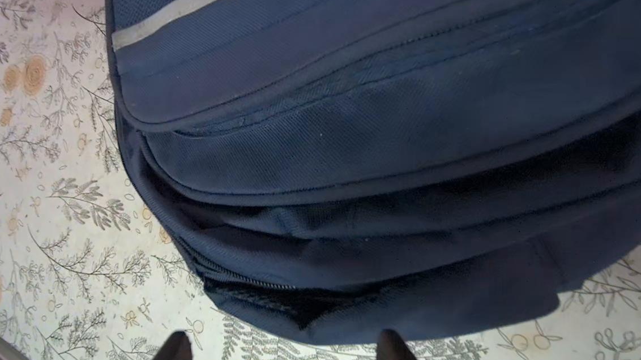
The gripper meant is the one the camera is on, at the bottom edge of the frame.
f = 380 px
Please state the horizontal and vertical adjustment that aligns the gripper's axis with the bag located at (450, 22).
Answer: Right by 2.0 inches; up by 2.6 inches.
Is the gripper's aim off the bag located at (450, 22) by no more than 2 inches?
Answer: No.
